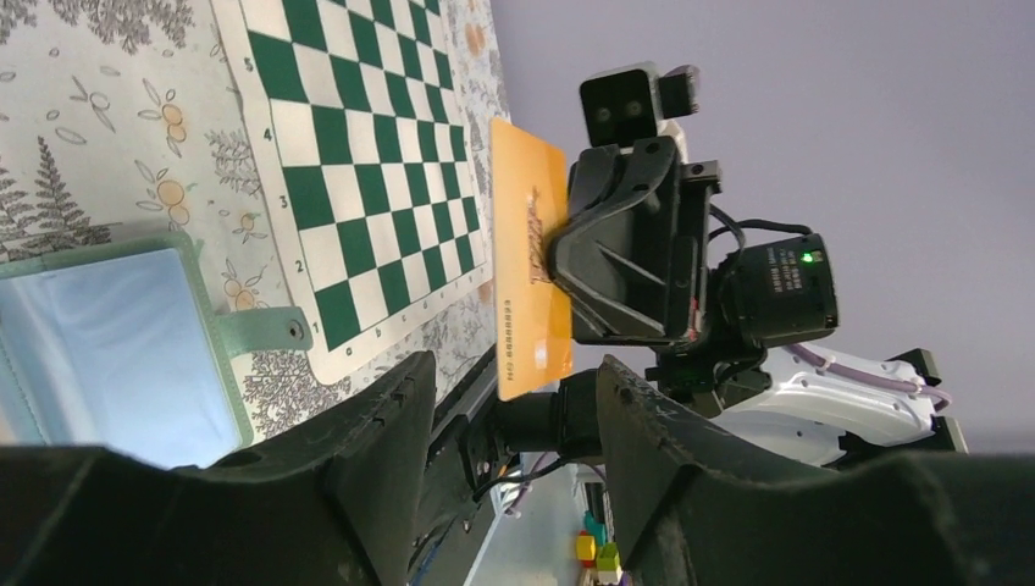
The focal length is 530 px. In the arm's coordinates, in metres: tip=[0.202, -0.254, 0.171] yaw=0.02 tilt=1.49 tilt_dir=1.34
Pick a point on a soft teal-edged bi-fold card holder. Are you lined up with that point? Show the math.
Soft teal-edged bi-fold card holder: pixel (120, 347)
Spot straight below the gripper: (126, 403)
Gap right in the picture ≈ -0.009 m
Gap up in the picture ≈ 0.019 m
Picture right, in the arm's axes = (cos(yaw), sin(yaw)) = (cos(0.02), sin(0.02)) = (1.000, 0.020)
Picture up, in the arm's axes = (-sin(yaw), cos(yaw)) = (-0.020, 1.000)
Move = gap right × picture right + gap up × picture up = -0.009 × (1.000, 0.020) + 0.019 × (-0.020, 1.000) = (-0.009, 0.019) m
New position = tip + move = (0.202, -0.254) + (-0.009, 0.019) = (0.193, -0.235) m
Distance to move = √((-0.009)² + 0.019²) = 0.021 m
Lined up (within 0.02 m)? 0.021 ≥ 0.02, so no
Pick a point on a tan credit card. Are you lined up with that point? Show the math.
Tan credit card: pixel (530, 170)
Spot straight below the gripper: (126, 403)
Gap right in the picture ≈ -0.001 m
Gap up in the picture ≈ 0.067 m
Picture right, in the arm's axes = (cos(yaw), sin(yaw)) = (cos(0.02), sin(0.02)) = (1.000, 0.020)
Picture up, in the arm's axes = (-sin(yaw), cos(yaw)) = (-0.020, 1.000)
Move = gap right × picture right + gap up × picture up = -0.001 × (1.000, 0.020) + 0.067 × (-0.020, 1.000) = (-0.002, 0.067) m
New position = tip + move = (0.202, -0.254) + (-0.002, 0.067) = (0.200, -0.187) m
Distance to move = √((-0.002)² + 0.067²) = 0.067 m
Lined up (within 0.02 m)? 0.067 ≥ 0.02, so no
